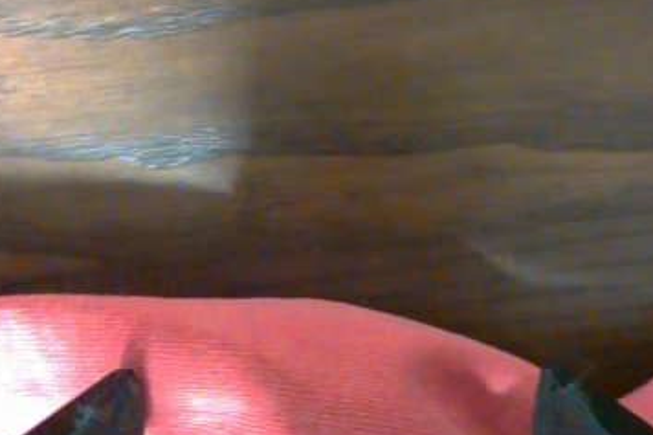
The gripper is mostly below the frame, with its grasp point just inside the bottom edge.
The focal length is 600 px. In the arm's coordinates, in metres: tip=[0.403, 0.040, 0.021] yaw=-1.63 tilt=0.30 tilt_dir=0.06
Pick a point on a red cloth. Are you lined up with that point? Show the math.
Red cloth: pixel (342, 417)
Spot straight below the gripper: (335, 383)
Gap right in the picture ≈ 0.001 m
Gap up in the picture ≈ -0.005 m
Picture right, in the arm's axes = (cos(yaw), sin(yaw)) = (cos(-1.63), sin(-1.63)) = (-0.059, -0.998)
Picture up, in the arm's axes = (-sin(yaw), cos(yaw)) = (0.998, -0.059)
Move = gap right * picture right + gap up * picture up = 0.001 * (-0.059, -0.998) + (-0.005) * (0.998, -0.059) = (-0.005, -0.001) m
Target = tip + move = (0.403, 0.040) + (-0.005, -0.001) = (0.398, 0.039) m
Distance to move = sqrt((-0.005)^2 + (-0.001)^2) = 0.005 m
Lined up (within 0.02 m)? 0.005 < 0.02, so yes
